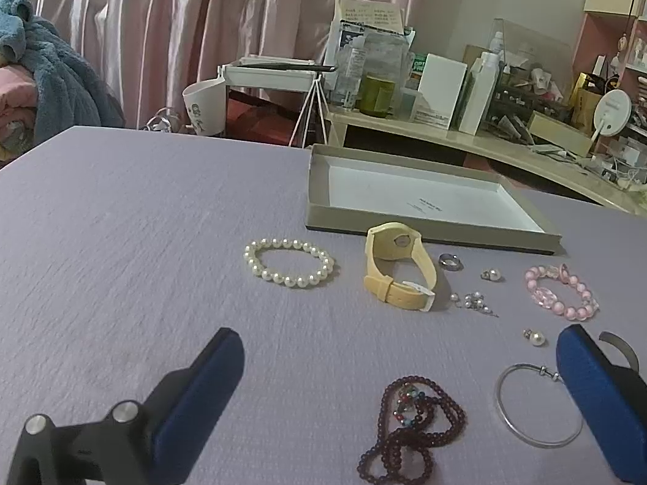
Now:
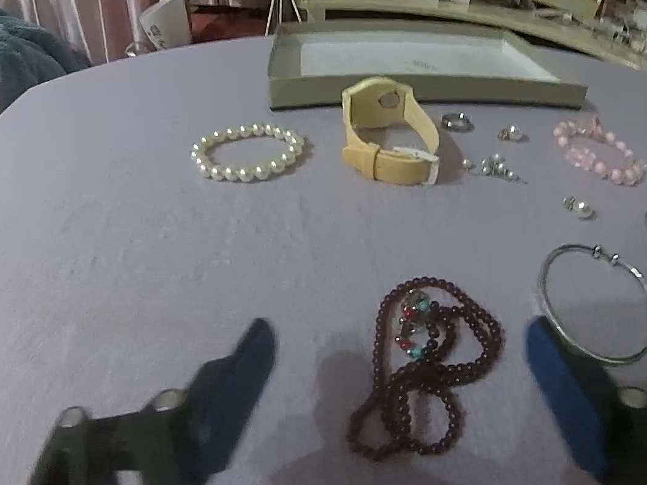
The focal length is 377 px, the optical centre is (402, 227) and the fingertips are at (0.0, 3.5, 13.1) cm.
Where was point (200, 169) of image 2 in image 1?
[252, 268]
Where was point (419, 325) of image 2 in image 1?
[410, 406]
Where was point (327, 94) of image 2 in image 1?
[352, 224]
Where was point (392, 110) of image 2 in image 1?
[403, 249]
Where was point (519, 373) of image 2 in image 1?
[475, 444]
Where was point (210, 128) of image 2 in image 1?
[258, 234]
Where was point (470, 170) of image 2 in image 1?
[456, 303]
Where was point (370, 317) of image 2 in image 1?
[377, 397]
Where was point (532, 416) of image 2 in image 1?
[481, 473]
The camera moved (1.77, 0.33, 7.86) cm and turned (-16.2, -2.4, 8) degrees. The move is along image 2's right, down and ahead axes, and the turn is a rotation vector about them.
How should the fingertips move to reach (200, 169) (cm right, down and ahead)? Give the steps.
Same point in image 1: (252, 268)
Lens distortion: too large to triangulate
Depth ≈ 20.8 cm
Right of the camera ≈ -12.6 cm
Down from the camera ≈ -3.6 cm
Offset = (right, down, depth) − fingertips = (-12.6, -3.6, 20.8) − (0.0, 3.5, 13.1) = (-12.6, -7.1, 7.7) cm
Would the fingertips close on that exact spot? no
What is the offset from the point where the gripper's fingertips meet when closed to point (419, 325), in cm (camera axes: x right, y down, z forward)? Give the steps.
Same point in image 1: (410, 406)
Lens distortion: too large to triangulate
Depth ≈ 15.0 cm
Right of the camera = (x − centre x) × depth / focal length = (419 − 402) × 15.0 / 377 = 0.7 cm
Down from the camera = (y − centre y) × depth / focal length = (325 − 227) × 15.0 / 377 = 3.9 cm
Offset = (right, down, depth) − fingertips = (0.7, 3.9, 15.0) − (0.0, 3.5, 13.1) = (0.7, 0.4, 1.9) cm
Would the fingertips close on that exact spot? no
